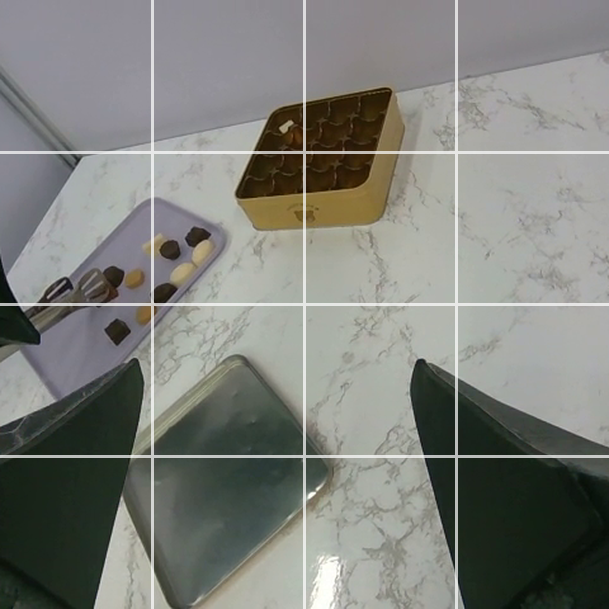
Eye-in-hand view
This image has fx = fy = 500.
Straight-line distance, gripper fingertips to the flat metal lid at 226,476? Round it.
14 in

